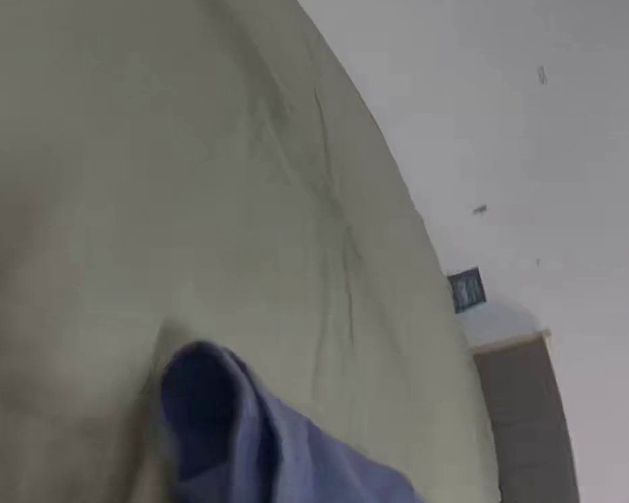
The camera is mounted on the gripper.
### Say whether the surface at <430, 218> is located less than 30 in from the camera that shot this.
No

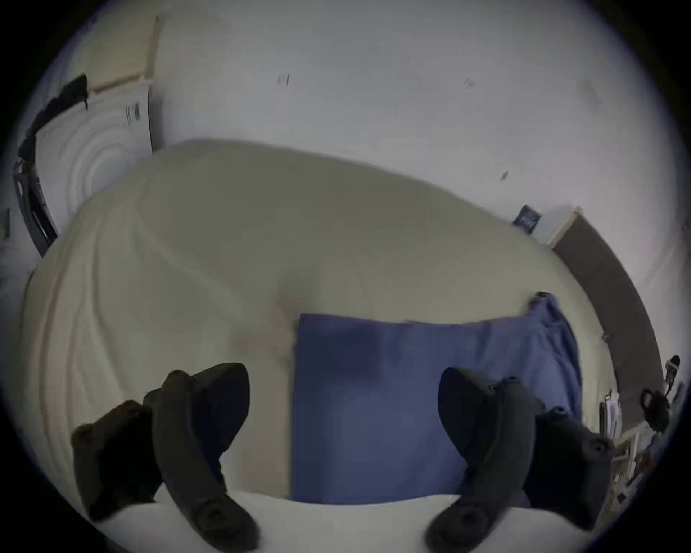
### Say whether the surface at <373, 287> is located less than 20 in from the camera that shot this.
Yes

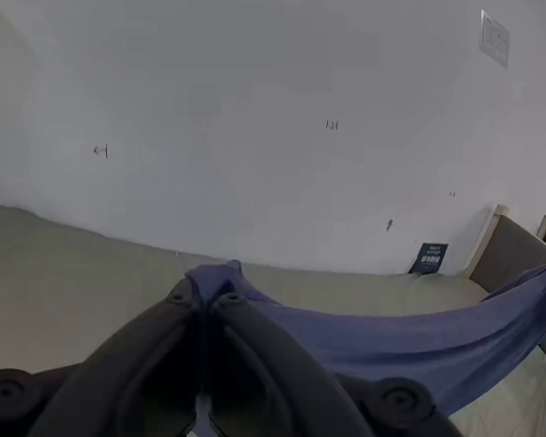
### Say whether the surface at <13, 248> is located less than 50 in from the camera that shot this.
Yes

